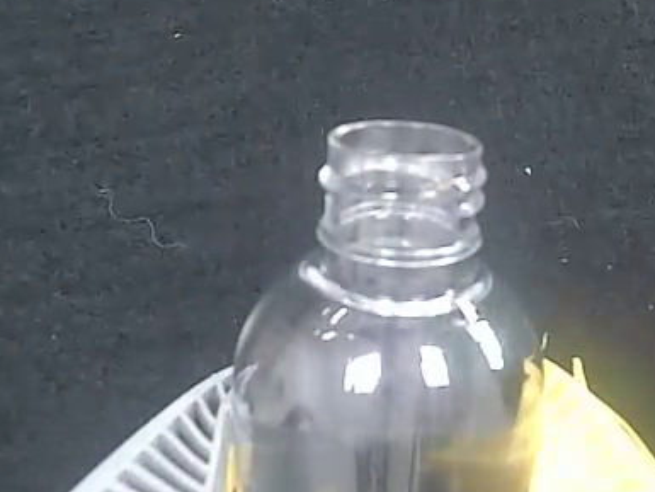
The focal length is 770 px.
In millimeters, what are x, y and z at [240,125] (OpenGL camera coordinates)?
(-21, 29, -191)

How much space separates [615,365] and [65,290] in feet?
0.432

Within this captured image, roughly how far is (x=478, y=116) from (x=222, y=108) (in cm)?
6.2

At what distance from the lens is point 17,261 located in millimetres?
192

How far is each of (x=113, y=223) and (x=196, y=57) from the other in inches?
1.79

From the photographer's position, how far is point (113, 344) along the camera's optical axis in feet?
0.617

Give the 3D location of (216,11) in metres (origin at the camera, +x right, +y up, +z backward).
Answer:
(-0.027, 0.058, -0.195)

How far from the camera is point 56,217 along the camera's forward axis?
0.630 ft

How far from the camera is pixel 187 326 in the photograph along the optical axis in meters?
0.187

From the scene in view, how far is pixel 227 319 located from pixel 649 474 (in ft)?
0.363

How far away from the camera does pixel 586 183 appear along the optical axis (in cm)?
18.3

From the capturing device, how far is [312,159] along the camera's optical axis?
0.618 ft

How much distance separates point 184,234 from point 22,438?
62 millimetres

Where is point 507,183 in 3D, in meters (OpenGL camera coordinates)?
(0.043, 0.015, -0.184)

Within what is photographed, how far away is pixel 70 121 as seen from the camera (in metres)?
0.194

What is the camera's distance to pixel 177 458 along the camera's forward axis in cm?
10.6

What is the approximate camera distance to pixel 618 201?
0.597ft
